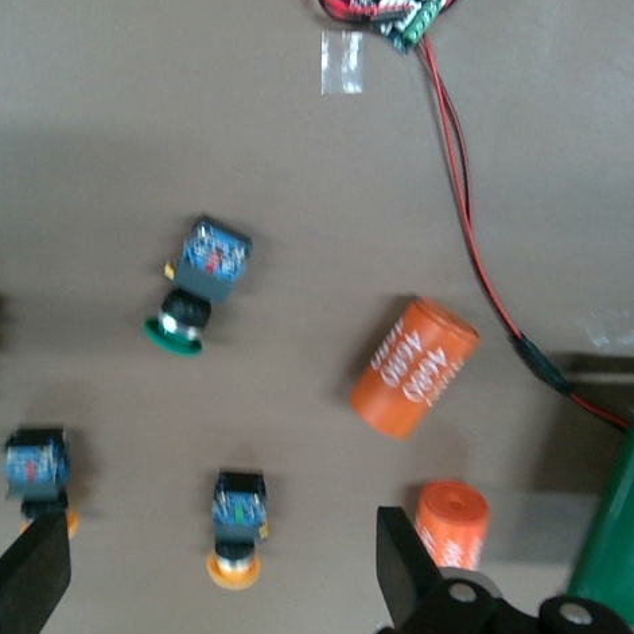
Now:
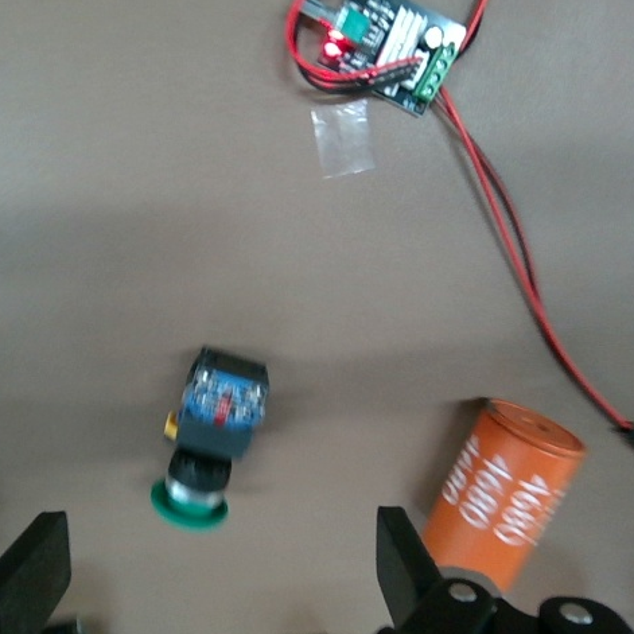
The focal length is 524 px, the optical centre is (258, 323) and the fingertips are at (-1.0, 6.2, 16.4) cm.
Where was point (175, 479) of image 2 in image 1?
[166, 312]
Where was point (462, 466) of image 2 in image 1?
[388, 340]
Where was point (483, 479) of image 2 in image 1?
[401, 349]
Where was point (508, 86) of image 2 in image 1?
[476, 43]
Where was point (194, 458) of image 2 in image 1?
[183, 297]
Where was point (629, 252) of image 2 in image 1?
[544, 196]
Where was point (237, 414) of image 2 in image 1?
[224, 266]
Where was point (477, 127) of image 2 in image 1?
[447, 72]
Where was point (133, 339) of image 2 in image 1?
[148, 198]
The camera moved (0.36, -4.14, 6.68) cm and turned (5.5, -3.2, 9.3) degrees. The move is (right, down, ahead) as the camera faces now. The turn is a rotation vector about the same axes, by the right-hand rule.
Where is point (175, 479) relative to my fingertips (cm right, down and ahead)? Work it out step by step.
Match in image 1: (166, 312)
Lens distortion: small
Without the rotation = (166, 312) rotated by (-5.5, 3.2, -9.3) degrees = (199, 375)
Disparity in y = 375 - 479 = -104 px
Pixels from centre = 375 - 323 = 52 px
Depth = (focal length × move down - pixels from centre × move ahead) / disparity = (524 × (-4.14) - 52 × 6.68) / (-104) = (-2169.36 - 347.36) / (-104) = -2516.72 / (-104) = 24.2 cm
Right of the camera = (x - centre x) × depth / focal length = (175 - 258) × 24.2 / 524 = -3.8 cm
Down from the camera = (y - centre y) × depth / focal length = (479 - 323) × 24.2 / 524 = 7.2 cm
From the fingertips = (right, down, depth) - fingertips = (-3.8, 7.2, 24.2) - (-1.0, 6.2, 16.4) = (-2.8, 1.0, 7.8) cm
Would the fingertips close on that exact spot? no
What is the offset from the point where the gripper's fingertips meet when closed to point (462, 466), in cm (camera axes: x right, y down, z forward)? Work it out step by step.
Match in image 1: (388, 340)
Lens distortion: small
Without the rotation = (388, 340) rotated by (-5.5, 3.2, -9.3) degrees = (425, 367)
Disparity in y = 367 - 466 = -99 px
Pixels from centre = 367 - 323 = 44 px
Depth = (focal length × move down - pixels from centre × move ahead) / disparity = (524 × (-4.14) - 44 × 6.68) / (-99) = (-2169.36 - 293.92) / (-99) = -2463.28 / (-99) = 24.9 cm
Right of the camera = (x - centre x) × depth / focal length = (462 - 258) × 24.9 / 524 = 9.7 cm
Down from the camera = (y - centre y) × depth / focal length = (466 - 323) × 24.9 / 524 = 6.8 cm
From the fingertips = (right, down, depth) - fingertips = (9.7, 6.8, 24.9) - (-1.0, 6.2, 16.4) = (10.7, 0.6, 8.5) cm
Would the fingertips close on that exact spot? no
